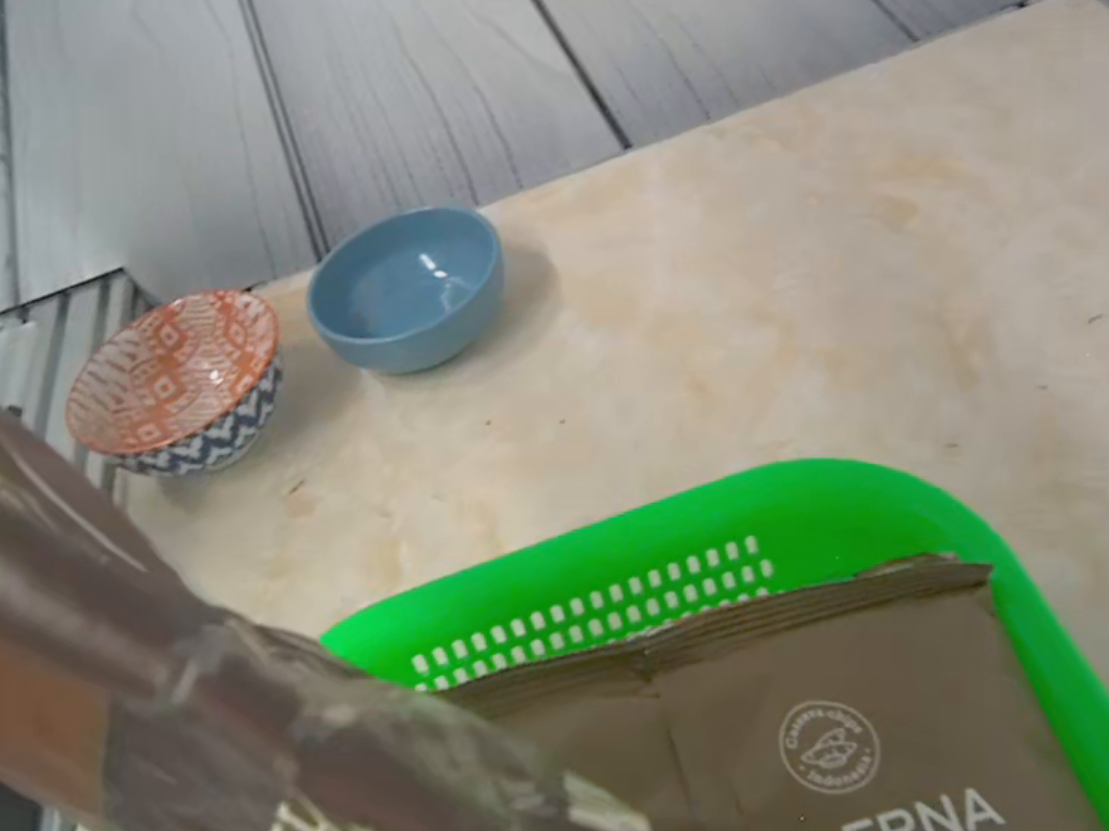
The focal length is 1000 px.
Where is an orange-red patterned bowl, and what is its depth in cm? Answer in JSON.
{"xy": [170, 400], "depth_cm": 52.1}
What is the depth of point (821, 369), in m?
0.509
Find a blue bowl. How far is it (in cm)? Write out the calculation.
Position in the image: (409, 288)
Edge pixels: (321, 336), (500, 247)
Apparent size = √((500 − 321)² + (336 − 247)²) = 200 px
Real size ≈ 11.0 cm
Distance = focal length × real size ÷ apparent size = 1000 × 11.0 ÷ 200 = 55.0 cm
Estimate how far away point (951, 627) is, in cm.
28.5
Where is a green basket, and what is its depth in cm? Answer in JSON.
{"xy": [797, 524], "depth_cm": 35.1}
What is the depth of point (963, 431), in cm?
46.6
